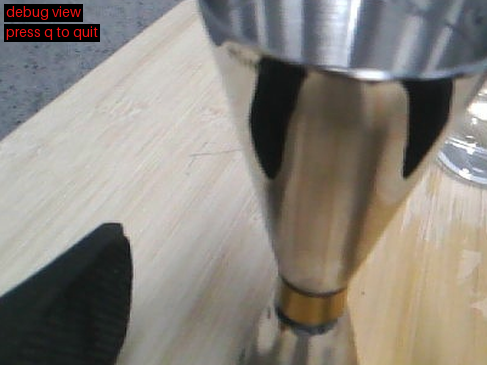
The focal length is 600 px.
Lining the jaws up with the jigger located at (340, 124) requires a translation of 0.2 centimetres right and 4.2 centimetres up.
